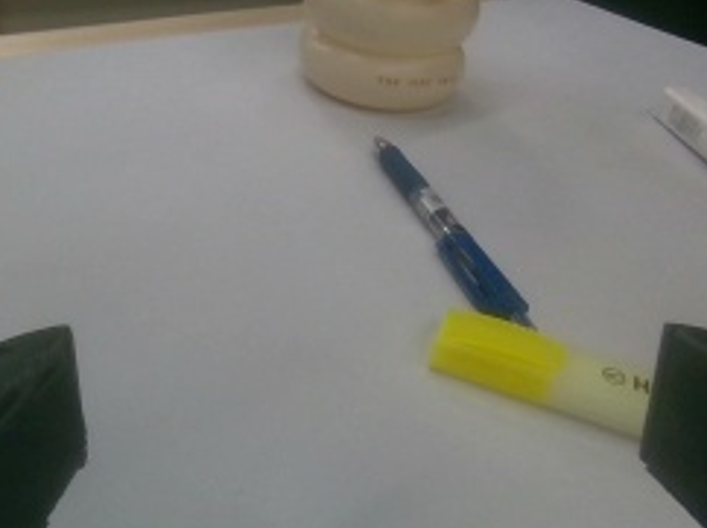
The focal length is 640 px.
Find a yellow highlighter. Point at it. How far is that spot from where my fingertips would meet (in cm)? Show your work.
Where the fingertips would meet: pixel (355, 354), depth ≈ 11.4 cm
Yellow highlighter: pixel (495, 354), depth ≈ 20.7 cm
Ahead = object depth − fingertip depth = 20.7 − 11.4 = 9.3 cm
Right of the fingertips ≈ 5.4 cm
Down from the fingertips ≈ 0.6 cm
Distance = √(ahead² + right² + down²) = √(9.3² + 5.4² + 0.6²) = 10.8 cm
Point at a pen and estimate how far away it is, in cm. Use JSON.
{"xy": [492, 293], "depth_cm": 24.0}
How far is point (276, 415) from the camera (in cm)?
19.7
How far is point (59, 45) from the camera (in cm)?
46.4
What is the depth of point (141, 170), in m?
0.30
